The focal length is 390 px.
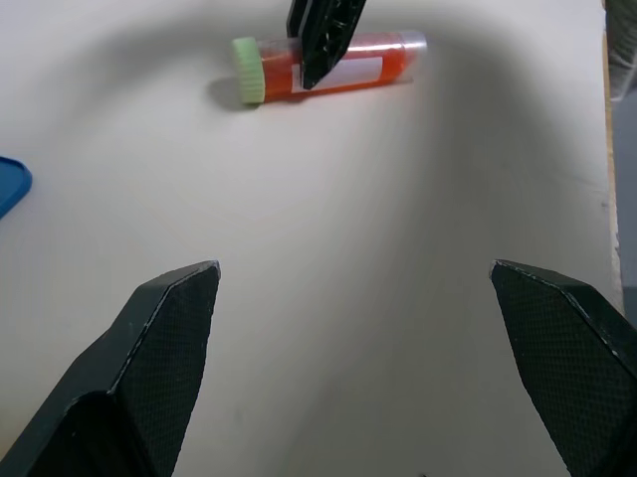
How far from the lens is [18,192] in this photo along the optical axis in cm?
17.9

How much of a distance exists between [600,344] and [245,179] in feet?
0.520

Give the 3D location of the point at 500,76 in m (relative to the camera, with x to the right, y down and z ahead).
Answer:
(0.119, -0.108, 0.258)

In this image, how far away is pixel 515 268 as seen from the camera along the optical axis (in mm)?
92

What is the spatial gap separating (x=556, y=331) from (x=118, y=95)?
24.3 centimetres

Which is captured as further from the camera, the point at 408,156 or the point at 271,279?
the point at 408,156

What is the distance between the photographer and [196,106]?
0.733 feet

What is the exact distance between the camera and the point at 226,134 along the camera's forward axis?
211 millimetres

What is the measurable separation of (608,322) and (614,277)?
125mm

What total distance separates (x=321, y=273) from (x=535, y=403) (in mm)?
93

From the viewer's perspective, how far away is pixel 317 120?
221 millimetres

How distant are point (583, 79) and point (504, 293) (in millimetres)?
246

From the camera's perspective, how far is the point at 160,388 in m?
0.066

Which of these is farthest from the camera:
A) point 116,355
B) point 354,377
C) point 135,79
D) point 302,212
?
point 135,79

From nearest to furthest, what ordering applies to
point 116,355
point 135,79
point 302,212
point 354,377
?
1. point 116,355
2. point 354,377
3. point 302,212
4. point 135,79

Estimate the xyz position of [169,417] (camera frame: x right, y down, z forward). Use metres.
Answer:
(-0.026, 0.031, 0.069)

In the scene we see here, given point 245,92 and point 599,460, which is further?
point 245,92

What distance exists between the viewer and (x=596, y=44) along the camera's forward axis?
29.3 cm

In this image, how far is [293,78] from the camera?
22.2 centimetres

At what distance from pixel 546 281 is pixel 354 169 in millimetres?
130

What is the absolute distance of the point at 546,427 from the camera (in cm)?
7.7

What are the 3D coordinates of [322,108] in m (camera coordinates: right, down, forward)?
(0.002, -0.076, 0.228)
